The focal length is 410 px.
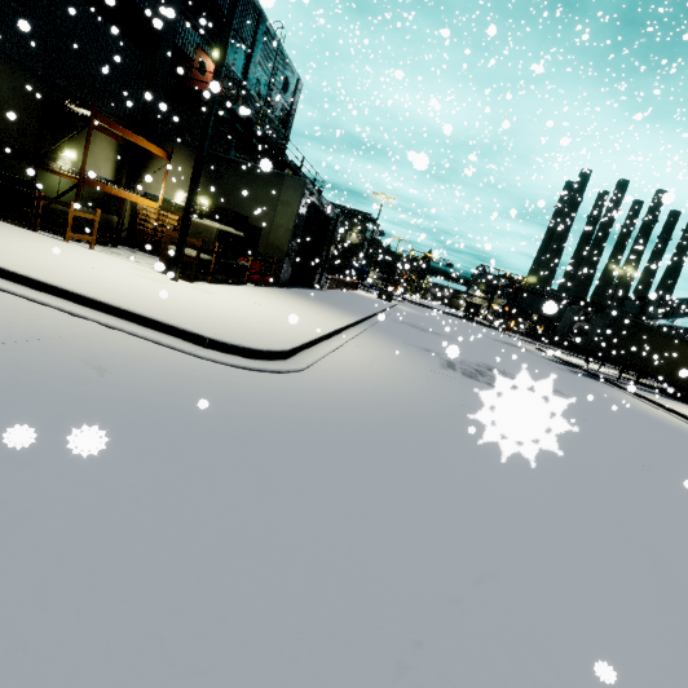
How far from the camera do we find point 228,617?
2176 millimetres

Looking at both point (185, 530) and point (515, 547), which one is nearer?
point (185, 530)

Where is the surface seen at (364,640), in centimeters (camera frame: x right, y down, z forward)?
(12, 166, 225)

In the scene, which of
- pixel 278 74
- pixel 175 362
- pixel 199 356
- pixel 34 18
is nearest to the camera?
pixel 175 362

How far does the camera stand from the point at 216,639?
80.3 inches

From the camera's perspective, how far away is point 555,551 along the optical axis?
3752 mm

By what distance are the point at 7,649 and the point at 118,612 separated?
0.42m

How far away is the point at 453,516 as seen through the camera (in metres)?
3.86

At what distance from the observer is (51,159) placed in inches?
639

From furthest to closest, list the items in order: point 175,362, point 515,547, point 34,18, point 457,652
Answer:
point 34,18 → point 175,362 → point 515,547 → point 457,652

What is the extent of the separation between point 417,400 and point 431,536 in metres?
4.40

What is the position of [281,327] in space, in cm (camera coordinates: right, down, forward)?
(-141, -35, 950)

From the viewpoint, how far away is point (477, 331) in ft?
139

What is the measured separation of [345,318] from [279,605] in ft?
42.0

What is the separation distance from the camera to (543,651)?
98.7 inches

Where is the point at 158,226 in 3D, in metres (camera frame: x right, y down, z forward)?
(-7.79, -4.90, 18.01)

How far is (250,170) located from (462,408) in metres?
15.7

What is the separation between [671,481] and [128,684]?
9.09 m

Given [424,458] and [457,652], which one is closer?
[457,652]

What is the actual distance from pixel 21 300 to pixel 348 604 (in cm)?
694

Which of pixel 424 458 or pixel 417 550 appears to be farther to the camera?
pixel 424 458

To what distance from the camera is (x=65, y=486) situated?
9.20 feet

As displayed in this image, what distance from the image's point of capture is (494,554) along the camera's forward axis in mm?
3423
